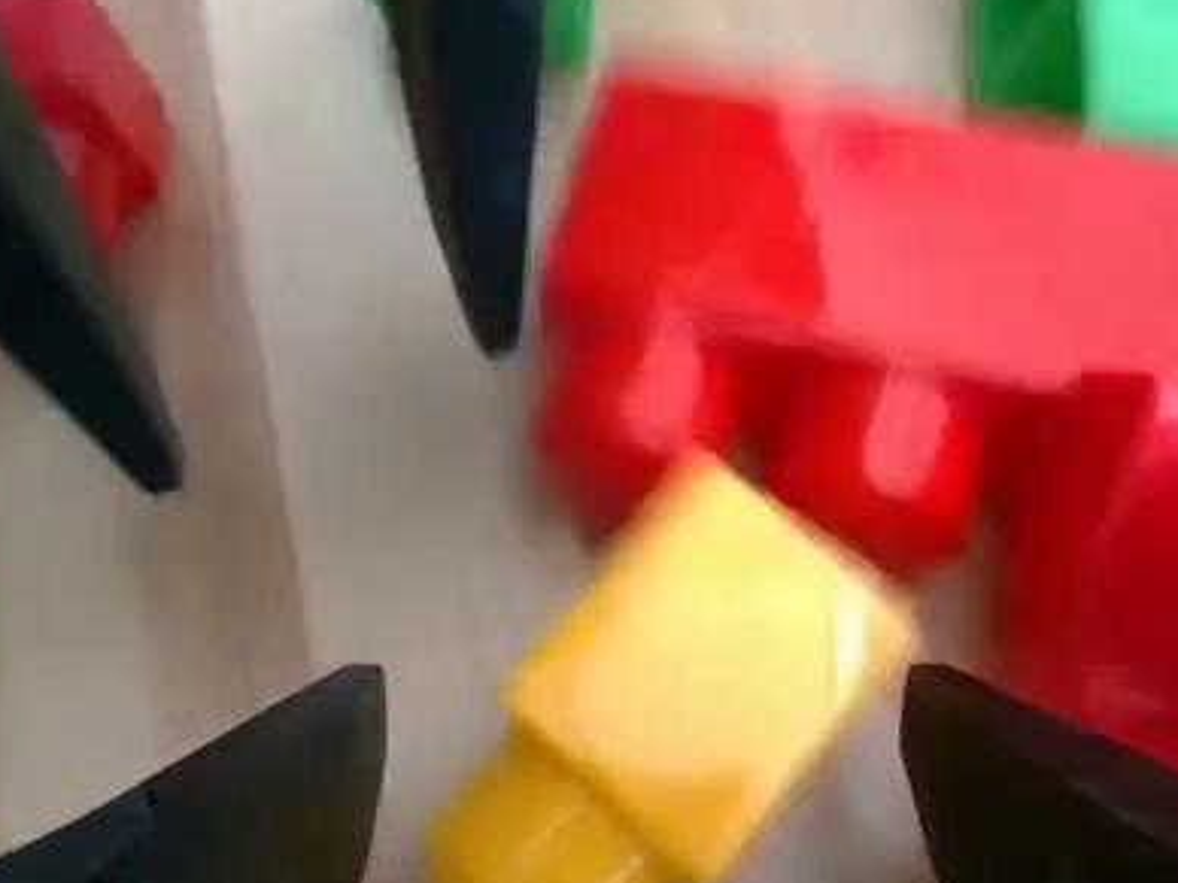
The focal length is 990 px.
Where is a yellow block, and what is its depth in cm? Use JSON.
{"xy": [684, 696], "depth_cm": 10.5}
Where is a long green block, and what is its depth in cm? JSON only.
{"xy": [1115, 56], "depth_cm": 13.0}
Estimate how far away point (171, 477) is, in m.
0.115
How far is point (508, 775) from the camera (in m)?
0.107
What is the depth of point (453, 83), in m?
0.100
